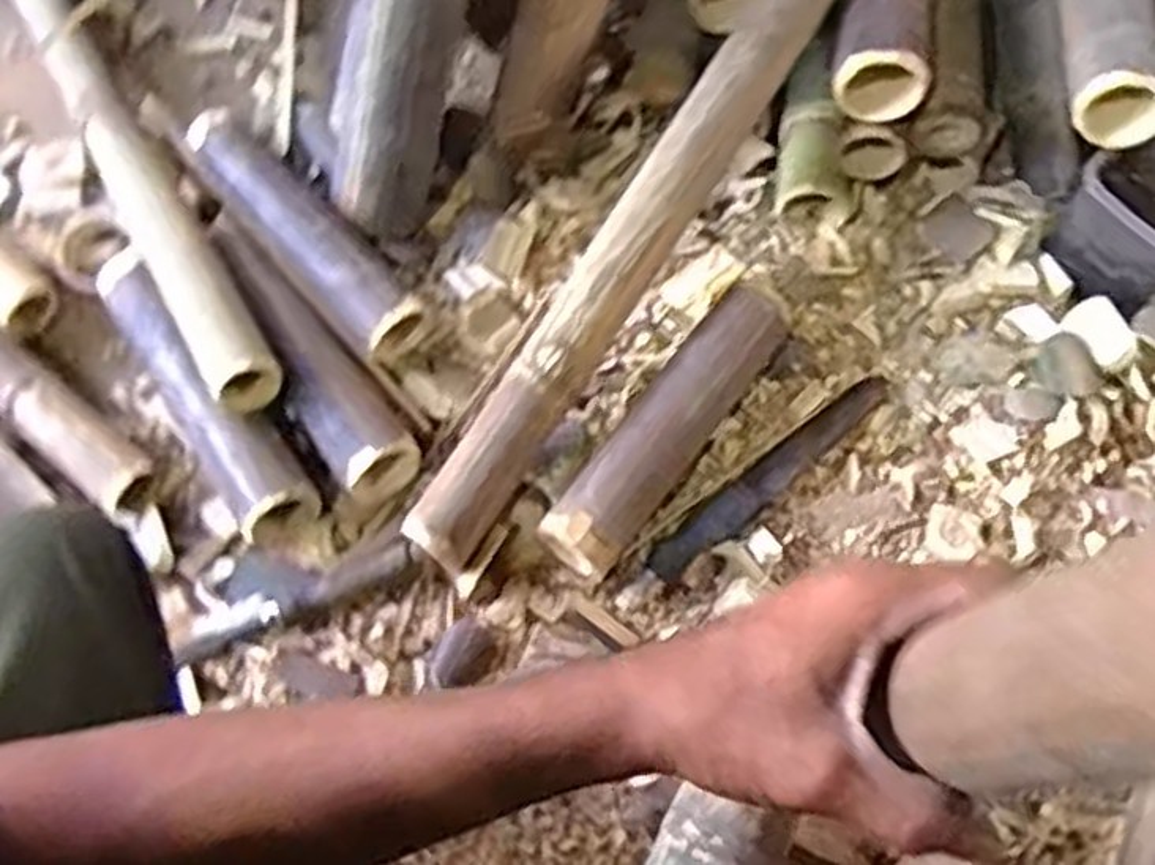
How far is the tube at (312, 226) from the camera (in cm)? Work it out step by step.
Edges: (197, 117), (408, 349)
Physical size across the line of sight ~ 25.7 cm
Apparent size = sqrt((408 - 197)**2 + (349 - 117)**2) = 314 px
Focal length ~ 1140 px
Depth = focal length * physical size / apparent size = 1140 * 25.7 / 314 = 93.3 cm
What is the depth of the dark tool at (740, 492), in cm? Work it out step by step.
Edges: (616, 600), (887, 388)
Physical size across the line of sight ~ 26.2 cm
Apparent size = sqrt((887 - 616)**2 + (600 - 388)**2) = 344 px
Depth = focal length * physical size / apparent size = 1140 * 26.2 / 344 = 86.8 cm
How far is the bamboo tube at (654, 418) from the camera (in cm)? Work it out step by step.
Edges: (773, 297), (562, 561)
Physical size across the line of sight ~ 25.5 cm
Apparent size = sqrt((773 - 562)**2 + (561 - 297)**2) = 338 px
Depth = focal length * physical size / apparent size = 1140 * 25.5 / 338 = 86.0 cm
